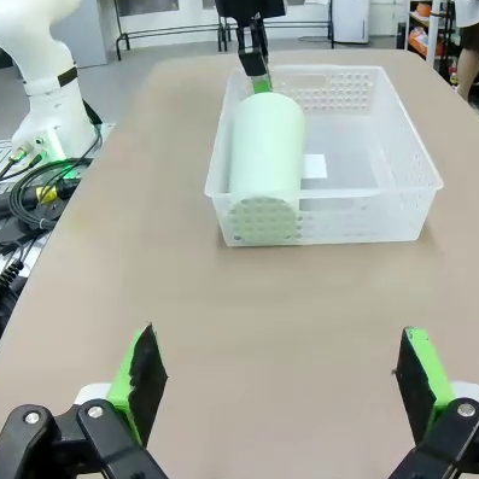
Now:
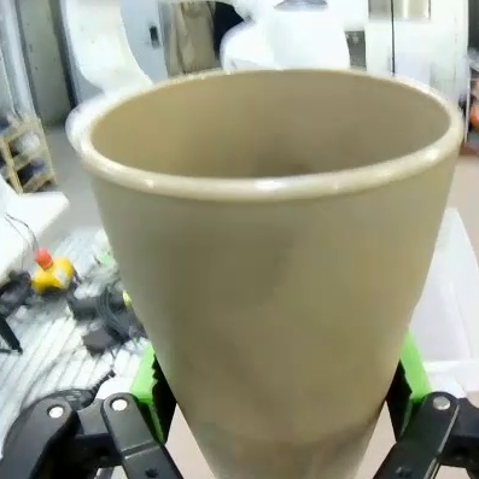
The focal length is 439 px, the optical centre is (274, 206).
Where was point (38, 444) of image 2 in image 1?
on the gripper
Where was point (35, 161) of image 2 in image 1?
out of view
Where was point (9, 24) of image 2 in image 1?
out of view
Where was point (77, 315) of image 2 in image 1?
out of view
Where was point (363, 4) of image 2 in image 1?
out of view
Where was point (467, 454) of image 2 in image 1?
on the gripper
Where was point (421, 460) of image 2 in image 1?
on the gripper
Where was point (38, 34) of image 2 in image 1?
out of view
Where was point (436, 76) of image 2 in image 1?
out of view
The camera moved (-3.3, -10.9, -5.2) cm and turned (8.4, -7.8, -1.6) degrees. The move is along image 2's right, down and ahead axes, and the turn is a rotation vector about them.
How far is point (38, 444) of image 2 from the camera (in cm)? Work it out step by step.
Match in image 1: it moves with the camera, so can't triangulate
Depth by eye ≈ 8.0 cm
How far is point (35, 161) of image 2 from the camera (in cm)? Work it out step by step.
Match in image 1: out of view, so can't triangulate
Depth by eye ≈ 329.6 cm
